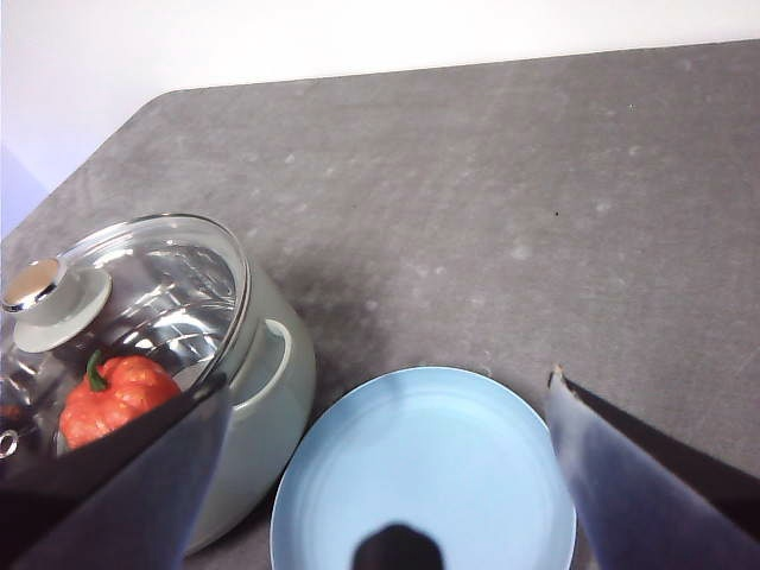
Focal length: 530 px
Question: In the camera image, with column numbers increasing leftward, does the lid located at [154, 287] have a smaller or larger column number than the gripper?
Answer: larger

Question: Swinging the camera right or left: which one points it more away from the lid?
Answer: right

